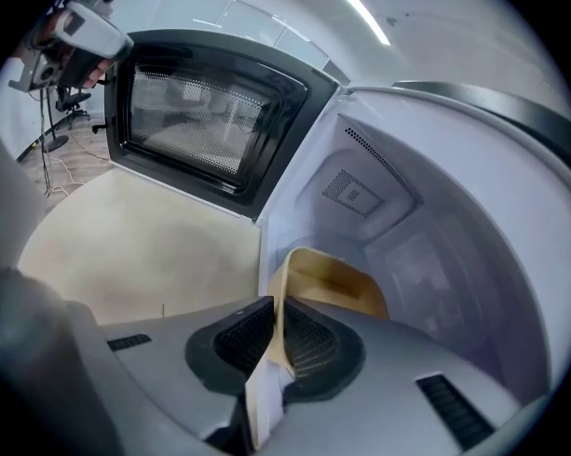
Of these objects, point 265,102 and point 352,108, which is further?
point 265,102

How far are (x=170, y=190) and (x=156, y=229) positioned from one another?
86mm

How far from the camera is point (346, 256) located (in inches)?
10.76

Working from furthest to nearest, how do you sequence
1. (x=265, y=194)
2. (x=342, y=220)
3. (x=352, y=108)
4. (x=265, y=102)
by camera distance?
(x=342, y=220), (x=265, y=194), (x=265, y=102), (x=352, y=108)

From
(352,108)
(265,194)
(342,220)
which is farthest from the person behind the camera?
(342,220)

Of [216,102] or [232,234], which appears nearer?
[216,102]

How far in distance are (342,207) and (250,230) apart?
179 millimetres

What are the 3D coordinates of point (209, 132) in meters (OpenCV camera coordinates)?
(-0.105, -0.132, 0.157)

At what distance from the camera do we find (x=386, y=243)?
0.290 meters

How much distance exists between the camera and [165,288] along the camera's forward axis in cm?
13.9

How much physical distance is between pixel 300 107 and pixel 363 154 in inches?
3.93

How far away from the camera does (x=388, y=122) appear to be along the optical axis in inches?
2.44

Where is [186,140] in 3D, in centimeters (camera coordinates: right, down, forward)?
(-14.6, -13.1, 16.1)

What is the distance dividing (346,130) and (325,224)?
17.8 cm

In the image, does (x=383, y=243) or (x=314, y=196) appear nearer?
(x=314, y=196)

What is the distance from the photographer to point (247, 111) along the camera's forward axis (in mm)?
137

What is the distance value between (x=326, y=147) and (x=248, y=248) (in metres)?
0.189

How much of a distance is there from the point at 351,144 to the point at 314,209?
0.128m

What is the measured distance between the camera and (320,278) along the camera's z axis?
160 mm

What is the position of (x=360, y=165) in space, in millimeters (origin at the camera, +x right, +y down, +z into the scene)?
(111, -92, 183)

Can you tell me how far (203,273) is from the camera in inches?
6.88

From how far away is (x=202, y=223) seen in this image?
0.214 metres

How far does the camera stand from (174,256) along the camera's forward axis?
165 mm
